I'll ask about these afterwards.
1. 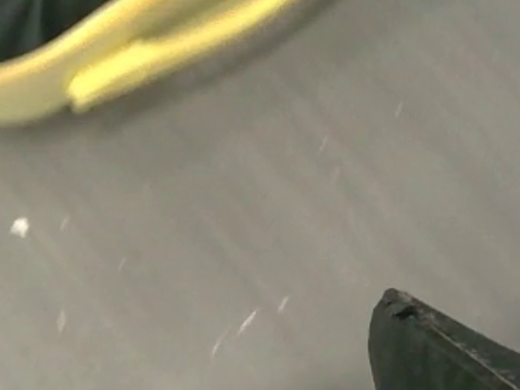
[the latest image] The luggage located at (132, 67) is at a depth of 401 mm.
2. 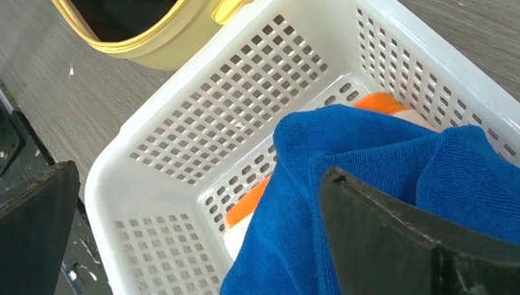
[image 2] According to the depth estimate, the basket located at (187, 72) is 301 mm from the camera.
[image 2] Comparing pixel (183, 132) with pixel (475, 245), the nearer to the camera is pixel (475, 245).
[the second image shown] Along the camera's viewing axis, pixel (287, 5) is 284 mm out.
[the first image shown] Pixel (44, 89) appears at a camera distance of 383 mm.
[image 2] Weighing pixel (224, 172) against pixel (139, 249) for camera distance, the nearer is pixel (139, 249).
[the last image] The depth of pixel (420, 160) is 215 mm.
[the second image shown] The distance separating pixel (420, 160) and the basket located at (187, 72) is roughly 168 mm.
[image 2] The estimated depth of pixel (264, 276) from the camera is 285 mm.
